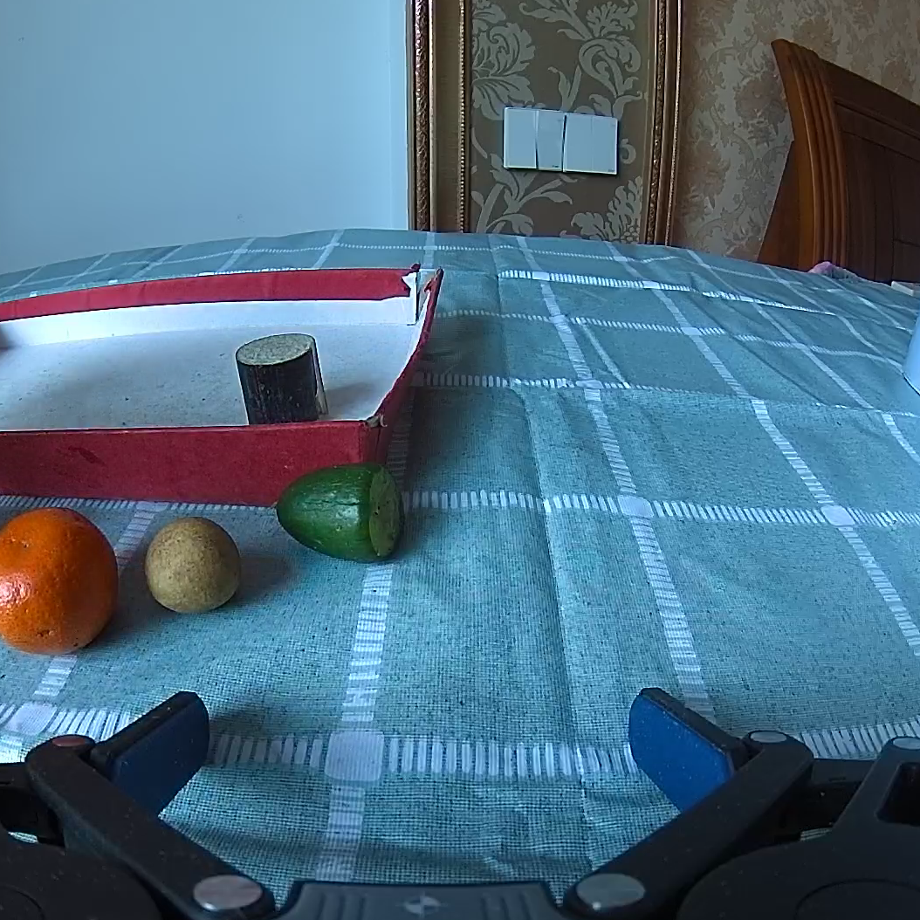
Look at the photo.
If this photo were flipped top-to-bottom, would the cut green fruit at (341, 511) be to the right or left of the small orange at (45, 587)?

right

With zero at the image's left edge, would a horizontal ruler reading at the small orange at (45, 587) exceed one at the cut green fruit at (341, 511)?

no

